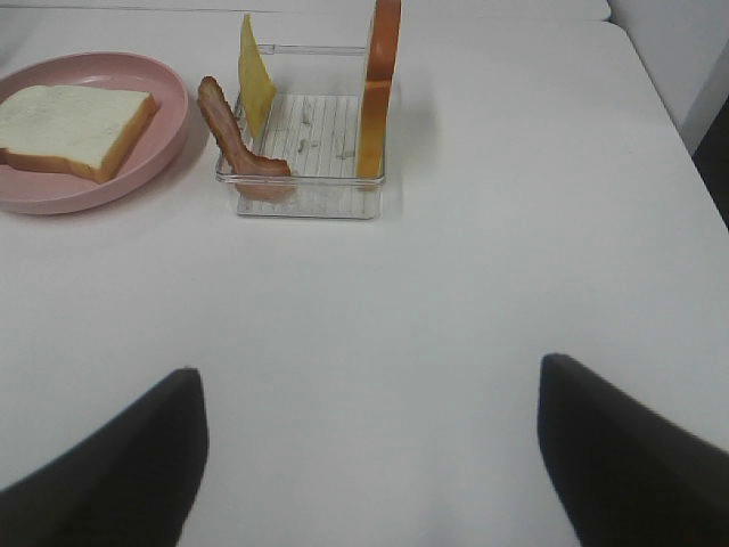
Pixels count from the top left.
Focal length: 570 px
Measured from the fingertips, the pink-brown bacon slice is 366 millimetres away.
